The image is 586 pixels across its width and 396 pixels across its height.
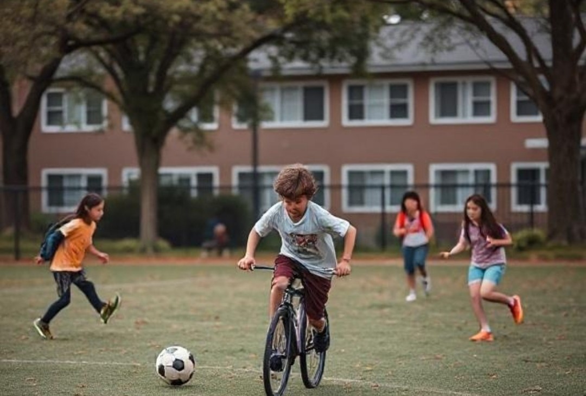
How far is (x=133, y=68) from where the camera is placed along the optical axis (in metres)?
36.8

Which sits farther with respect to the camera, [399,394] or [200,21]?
[200,21]

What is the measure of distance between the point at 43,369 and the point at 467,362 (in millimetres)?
3956

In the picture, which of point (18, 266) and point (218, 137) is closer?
point (18, 266)

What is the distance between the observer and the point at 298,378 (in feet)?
36.7

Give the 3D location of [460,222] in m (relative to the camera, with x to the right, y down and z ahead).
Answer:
(5.37, 0.79, 41.78)

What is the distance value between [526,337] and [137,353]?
4544mm

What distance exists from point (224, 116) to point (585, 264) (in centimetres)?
2113

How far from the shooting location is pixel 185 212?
41469 millimetres

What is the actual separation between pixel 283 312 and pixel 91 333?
6.08 m

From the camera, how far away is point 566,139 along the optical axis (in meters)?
32.6

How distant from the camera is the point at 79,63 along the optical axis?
4166 cm

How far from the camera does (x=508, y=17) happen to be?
30.6 m

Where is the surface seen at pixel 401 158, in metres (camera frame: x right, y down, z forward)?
(3.99, -1.47, 48.03)

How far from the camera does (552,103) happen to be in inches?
1265

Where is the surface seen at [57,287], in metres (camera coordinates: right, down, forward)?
(-2.66, 1.01, 14.71)

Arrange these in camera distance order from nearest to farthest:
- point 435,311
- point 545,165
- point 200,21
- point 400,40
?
point 435,311, point 200,21, point 400,40, point 545,165

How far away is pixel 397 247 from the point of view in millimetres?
38812

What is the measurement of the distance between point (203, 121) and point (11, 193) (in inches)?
282

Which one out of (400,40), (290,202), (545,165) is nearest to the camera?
(290,202)

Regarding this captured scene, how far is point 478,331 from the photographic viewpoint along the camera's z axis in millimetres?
15453

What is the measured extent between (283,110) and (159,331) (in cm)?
3395

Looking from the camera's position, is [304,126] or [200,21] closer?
[200,21]
